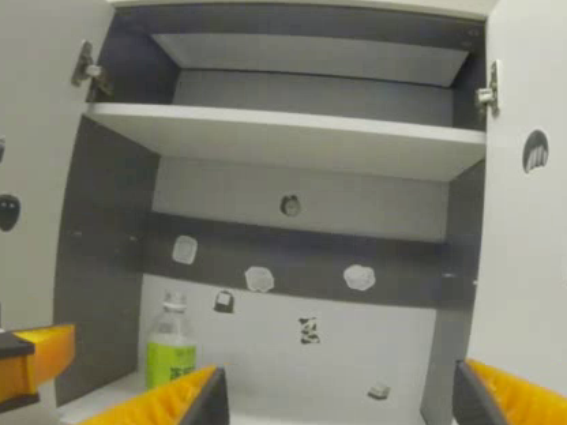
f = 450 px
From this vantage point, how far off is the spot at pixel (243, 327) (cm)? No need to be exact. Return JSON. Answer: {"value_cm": 73}
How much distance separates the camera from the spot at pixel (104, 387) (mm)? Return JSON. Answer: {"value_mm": 612}
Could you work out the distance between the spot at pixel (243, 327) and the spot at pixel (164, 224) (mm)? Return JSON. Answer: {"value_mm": 247}
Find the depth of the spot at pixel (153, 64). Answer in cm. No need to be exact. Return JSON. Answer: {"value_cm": 66}
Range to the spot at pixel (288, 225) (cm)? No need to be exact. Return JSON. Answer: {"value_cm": 74}
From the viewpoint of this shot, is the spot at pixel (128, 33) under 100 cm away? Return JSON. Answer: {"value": true}
